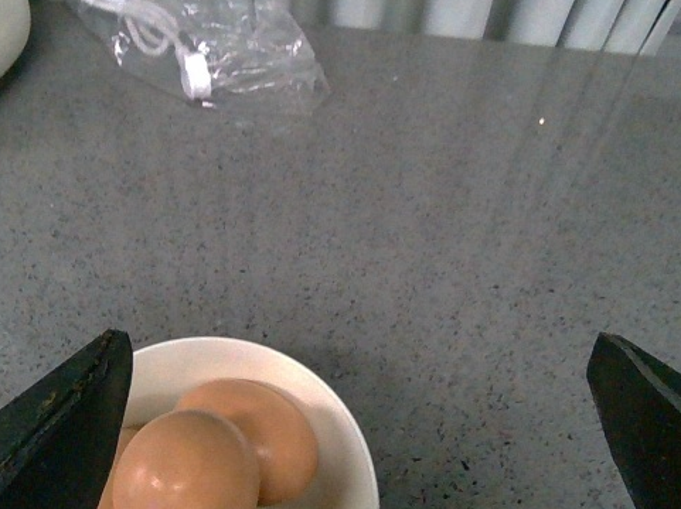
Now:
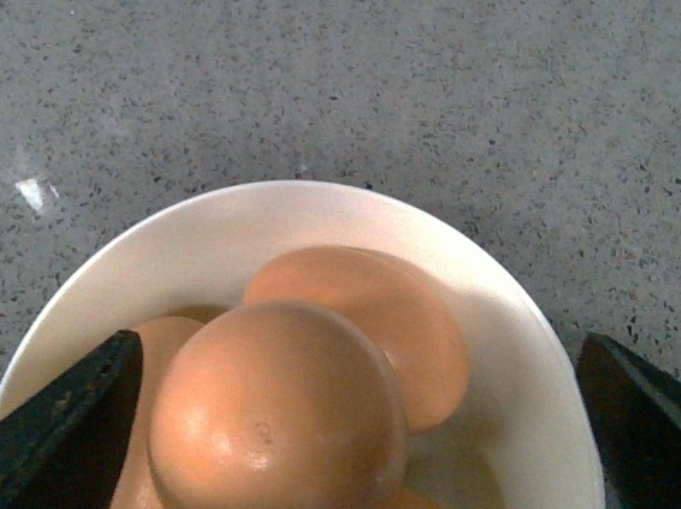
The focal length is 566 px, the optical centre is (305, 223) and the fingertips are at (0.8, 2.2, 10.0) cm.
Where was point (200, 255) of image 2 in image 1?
[143, 385]
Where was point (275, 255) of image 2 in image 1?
[195, 385]
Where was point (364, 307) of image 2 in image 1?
[249, 417]
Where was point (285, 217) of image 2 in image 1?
[202, 360]
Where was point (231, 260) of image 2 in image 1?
[165, 390]
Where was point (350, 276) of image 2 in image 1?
[241, 398]
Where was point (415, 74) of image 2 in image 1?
[301, 252]
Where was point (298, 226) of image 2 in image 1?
[211, 366]
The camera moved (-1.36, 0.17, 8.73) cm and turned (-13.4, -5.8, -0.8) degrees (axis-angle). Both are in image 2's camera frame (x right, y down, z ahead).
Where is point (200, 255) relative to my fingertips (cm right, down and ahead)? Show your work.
Same point in image 1: (143, 385)
Lens distortion: small, but there's too little parallax to triangulate reliably
Depth ≈ 13.8 cm
Right of the camera = (x − centre x) × depth / focal length = (200 − 305) × 13.8 / 566 = -2.6 cm
Down from the camera = (y − centre y) × depth / focal length = (255 − 223) × 13.8 / 566 = 0.8 cm
From the fingertips = (right, down, depth) − fingertips = (-2.6, 0.8, 13.8) − (0.8, 2.2, 10.0) = (-3.4, -1.4, 3.8) cm
If I closed now, would that point be between the fingertips? no
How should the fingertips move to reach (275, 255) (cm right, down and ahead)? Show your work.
Same point in image 1: (195, 385)
Lens distortion: small, but there's too little parallax to triangulate reliably
Depth ≈ 14.0 cm
Right of the camera = (x − centre x) × depth / focal length = (275 − 305) × 14.0 / 566 = -0.7 cm
Down from the camera = (y − centre y) × depth / focal length = (255 − 223) × 14.0 / 566 = 0.8 cm
From the fingertips = (right, down, depth) − fingertips = (-0.7, 0.8, 14.0) − (0.8, 2.2, 10.0) = (-1.5, -1.4, 4.0) cm
If I closed now, would that point be between the fingertips? no
